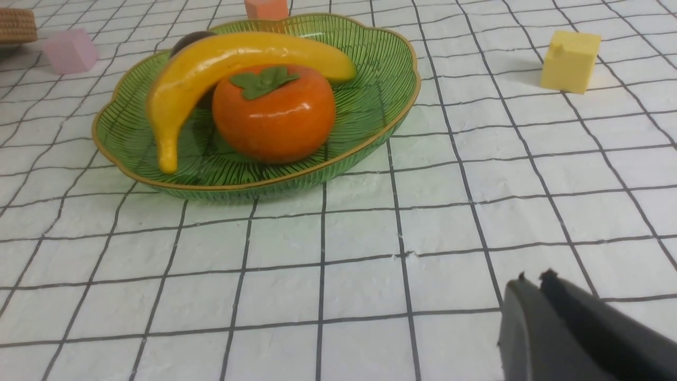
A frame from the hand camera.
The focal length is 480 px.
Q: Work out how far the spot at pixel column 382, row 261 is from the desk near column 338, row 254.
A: approximately 27mm
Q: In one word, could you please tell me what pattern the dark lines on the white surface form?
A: Grid
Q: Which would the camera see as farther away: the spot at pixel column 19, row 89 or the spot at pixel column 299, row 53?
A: the spot at pixel column 19, row 89
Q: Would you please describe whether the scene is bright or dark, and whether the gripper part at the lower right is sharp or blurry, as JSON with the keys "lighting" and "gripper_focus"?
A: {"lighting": "bright", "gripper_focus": "blurry"}
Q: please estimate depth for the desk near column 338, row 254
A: approximately 288mm
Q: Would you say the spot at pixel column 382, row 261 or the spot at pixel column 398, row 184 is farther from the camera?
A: the spot at pixel column 398, row 184
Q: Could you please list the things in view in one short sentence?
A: There is a green dish holding a banana, an orange persimmon and a dark rounded object, with pink, orange and yellow blocks, part of a brown woven item and a dark gripper on or above a white surface with dark lines.
